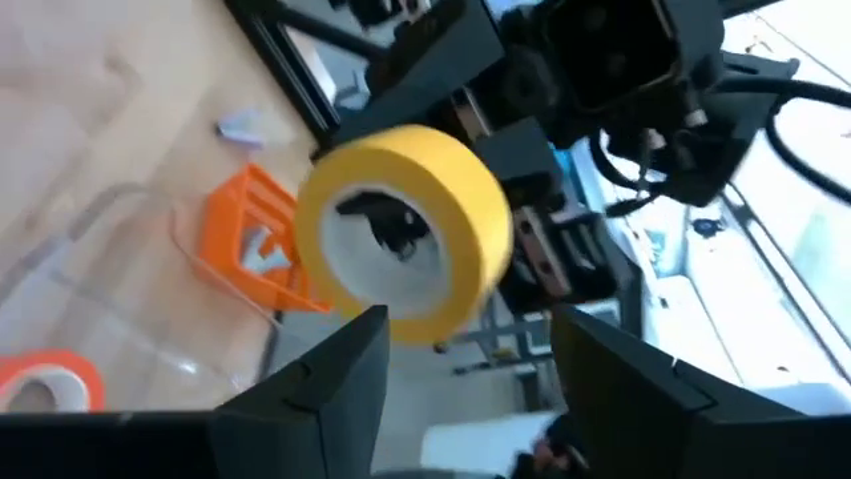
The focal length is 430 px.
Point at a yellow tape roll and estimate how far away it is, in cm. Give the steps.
Position in the image: (412, 164)
Edge pixels: (328, 155), (479, 306)
Size in the image = √((479 - 328)² + (306 - 155)²) = 214 px
True size ≈ 6.1 cm
Distance = focal length × true size / size in the image = 430 × 6.1 / 214 = 12.3 cm
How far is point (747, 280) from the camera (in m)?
3.19
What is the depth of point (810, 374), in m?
2.85
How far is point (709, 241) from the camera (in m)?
3.37
